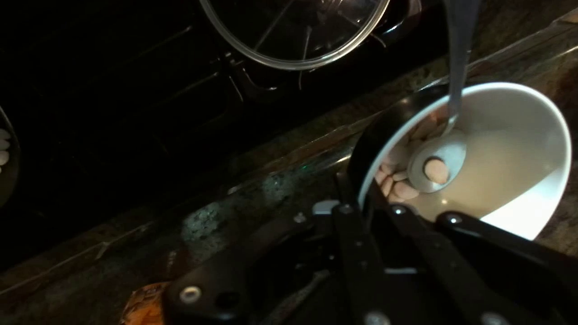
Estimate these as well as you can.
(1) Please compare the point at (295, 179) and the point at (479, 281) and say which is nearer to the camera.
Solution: point at (479, 281)
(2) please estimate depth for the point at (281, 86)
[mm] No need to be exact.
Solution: 398
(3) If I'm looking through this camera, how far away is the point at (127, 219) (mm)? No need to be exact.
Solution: 486
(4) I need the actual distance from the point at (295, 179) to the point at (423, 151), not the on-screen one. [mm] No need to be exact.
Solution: 126
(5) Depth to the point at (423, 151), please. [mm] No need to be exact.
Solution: 199
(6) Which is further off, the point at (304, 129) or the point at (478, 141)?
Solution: point at (304, 129)
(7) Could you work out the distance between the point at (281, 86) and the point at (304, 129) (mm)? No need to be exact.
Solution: 77
